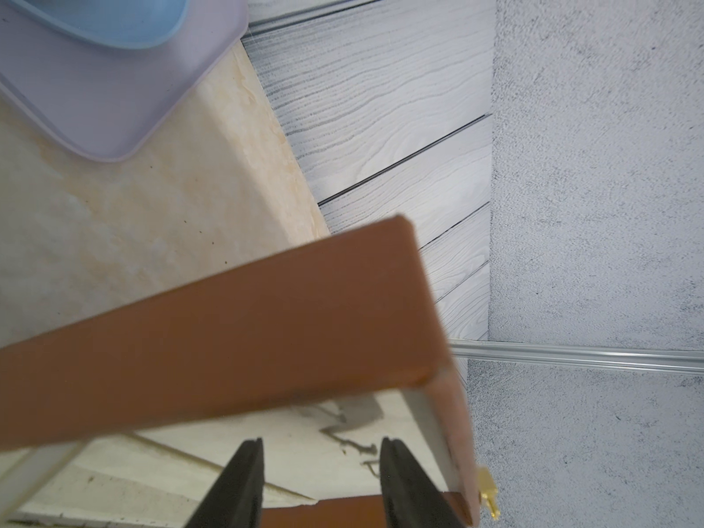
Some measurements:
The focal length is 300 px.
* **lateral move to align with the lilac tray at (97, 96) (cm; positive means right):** -14
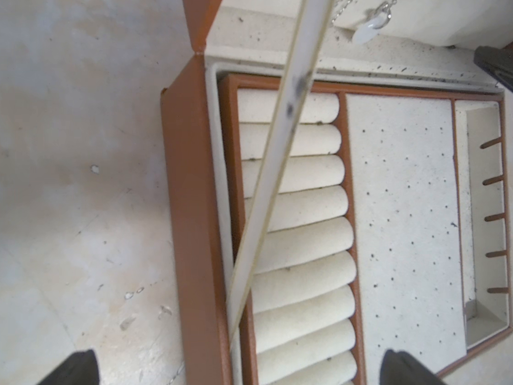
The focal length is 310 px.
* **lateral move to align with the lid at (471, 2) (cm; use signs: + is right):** +12
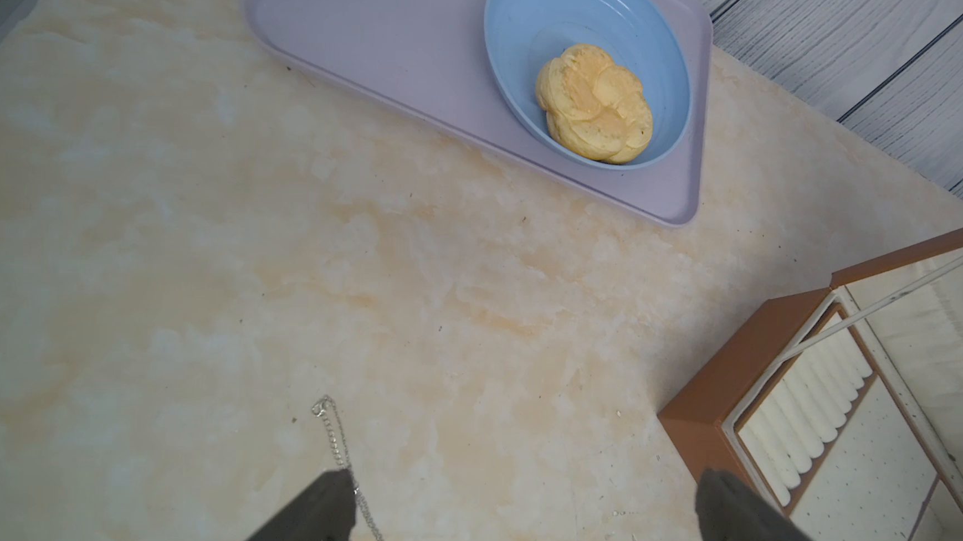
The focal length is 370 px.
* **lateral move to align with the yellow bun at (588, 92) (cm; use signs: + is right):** +6
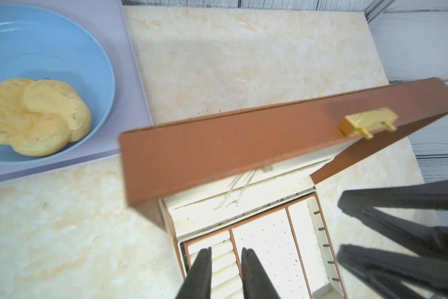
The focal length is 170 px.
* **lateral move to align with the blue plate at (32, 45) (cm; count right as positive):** -25
